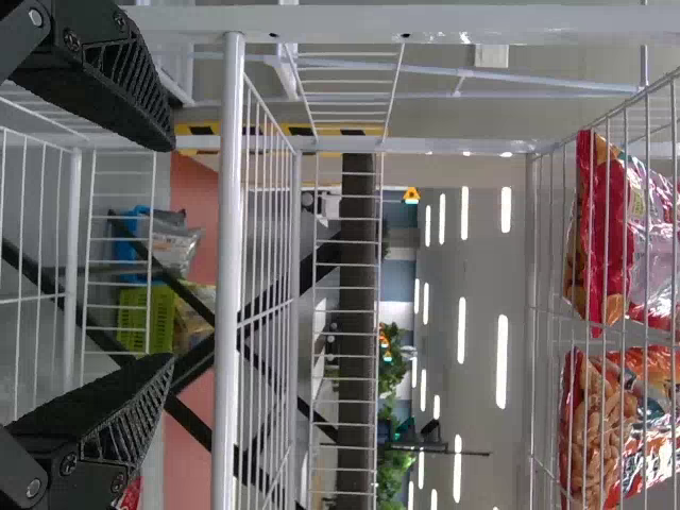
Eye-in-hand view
the surface at [549, 124] depth from viewpoint (centimetres): 143.4
lens-to-surface at [197, 421] distance (centimetres): 63.5
range the surface at [549, 124] to the surface at [546, 73] (centimetres): 18.2
measured depth of the surface at [351, 444] (centimetres): 46.8
